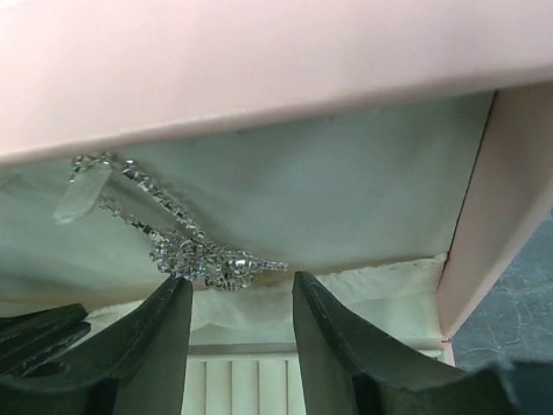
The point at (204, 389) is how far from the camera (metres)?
It's roughly 0.213 m from the lens.

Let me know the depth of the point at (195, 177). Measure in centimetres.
Its depth is about 12.8 cm.

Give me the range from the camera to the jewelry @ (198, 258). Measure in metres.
That's 0.166 m.

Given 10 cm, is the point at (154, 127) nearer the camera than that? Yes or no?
Yes.

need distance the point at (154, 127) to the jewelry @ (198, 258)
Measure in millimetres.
Just about 97 mm.

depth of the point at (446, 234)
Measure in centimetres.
16.1 cm.

